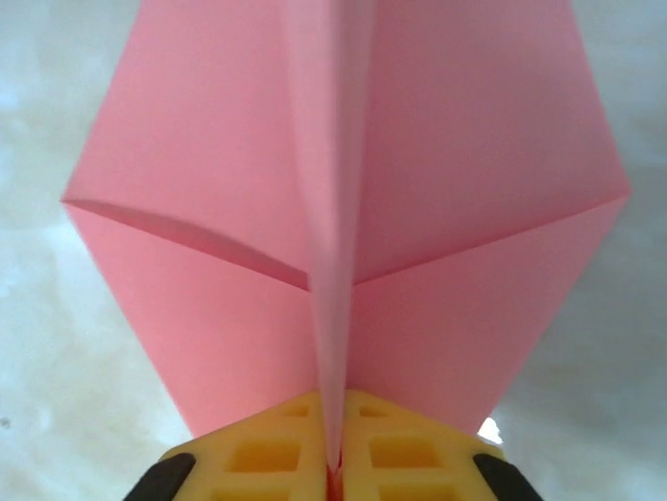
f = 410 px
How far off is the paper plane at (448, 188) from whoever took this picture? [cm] Around 8.5 cm.
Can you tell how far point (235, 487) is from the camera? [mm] Around 58 mm.
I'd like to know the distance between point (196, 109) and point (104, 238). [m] Around 0.043 m.
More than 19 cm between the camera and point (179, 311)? No.
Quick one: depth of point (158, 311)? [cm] Around 10.7 cm.
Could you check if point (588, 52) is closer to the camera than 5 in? Yes.
